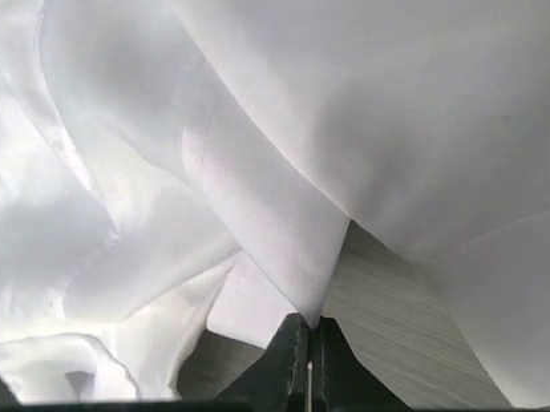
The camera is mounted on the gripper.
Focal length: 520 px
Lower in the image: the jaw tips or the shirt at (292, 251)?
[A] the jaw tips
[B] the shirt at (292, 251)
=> [A] the jaw tips
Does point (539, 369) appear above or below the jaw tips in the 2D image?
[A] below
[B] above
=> [A] below
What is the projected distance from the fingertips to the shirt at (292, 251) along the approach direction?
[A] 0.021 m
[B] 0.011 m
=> [A] 0.021 m
